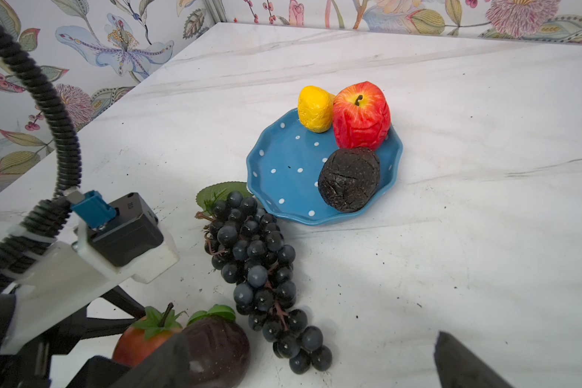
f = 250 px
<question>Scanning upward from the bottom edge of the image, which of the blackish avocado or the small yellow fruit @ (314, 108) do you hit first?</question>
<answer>the blackish avocado</answer>
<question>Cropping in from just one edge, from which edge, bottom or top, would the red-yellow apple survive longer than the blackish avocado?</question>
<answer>bottom</answer>
